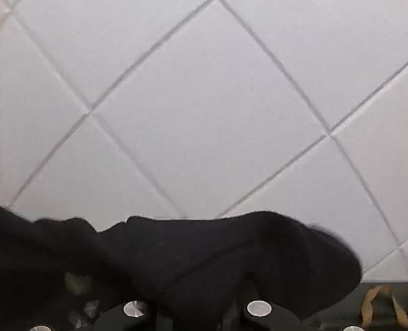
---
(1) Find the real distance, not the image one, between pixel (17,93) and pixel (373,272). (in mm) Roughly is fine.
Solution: 797 millimetres
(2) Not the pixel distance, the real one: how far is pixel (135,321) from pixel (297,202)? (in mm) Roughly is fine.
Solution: 481 millimetres
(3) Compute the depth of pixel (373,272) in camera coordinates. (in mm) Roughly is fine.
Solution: 548 millimetres
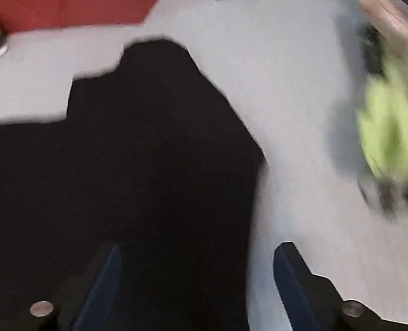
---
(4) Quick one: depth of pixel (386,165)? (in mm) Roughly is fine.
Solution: 174 millimetres
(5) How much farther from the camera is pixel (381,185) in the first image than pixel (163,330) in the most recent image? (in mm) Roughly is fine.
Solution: 293 millimetres
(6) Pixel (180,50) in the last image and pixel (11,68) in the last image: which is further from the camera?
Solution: Pixel (11,68) in the last image
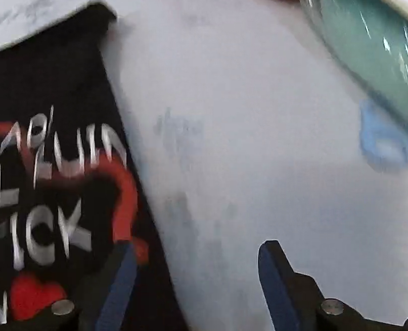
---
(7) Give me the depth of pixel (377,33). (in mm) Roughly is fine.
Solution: 202 millimetres
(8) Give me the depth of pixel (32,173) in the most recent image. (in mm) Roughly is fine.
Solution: 189 millimetres
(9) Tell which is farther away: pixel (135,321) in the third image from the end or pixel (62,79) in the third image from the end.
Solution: Pixel (62,79) in the third image from the end
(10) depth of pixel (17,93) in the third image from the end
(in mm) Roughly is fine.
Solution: 512 millimetres
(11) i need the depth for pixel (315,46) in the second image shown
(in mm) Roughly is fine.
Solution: 320 millimetres
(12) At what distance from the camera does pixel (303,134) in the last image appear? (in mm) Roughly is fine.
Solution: 232 millimetres
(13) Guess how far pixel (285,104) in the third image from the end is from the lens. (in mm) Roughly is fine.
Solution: 470 millimetres
